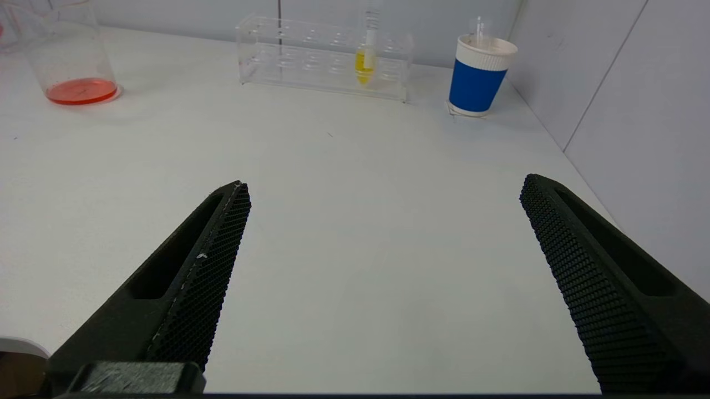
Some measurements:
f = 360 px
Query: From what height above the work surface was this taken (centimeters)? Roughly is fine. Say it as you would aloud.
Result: twenty-one centimetres
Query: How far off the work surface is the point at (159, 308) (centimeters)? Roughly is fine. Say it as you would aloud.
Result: fourteen centimetres
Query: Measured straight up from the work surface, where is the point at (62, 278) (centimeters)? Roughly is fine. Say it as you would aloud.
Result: zero centimetres
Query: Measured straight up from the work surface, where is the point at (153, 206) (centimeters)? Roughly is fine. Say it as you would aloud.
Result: zero centimetres
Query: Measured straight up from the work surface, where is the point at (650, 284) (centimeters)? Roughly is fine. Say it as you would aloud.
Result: fifteen centimetres
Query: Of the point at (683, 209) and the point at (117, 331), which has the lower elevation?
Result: the point at (683, 209)
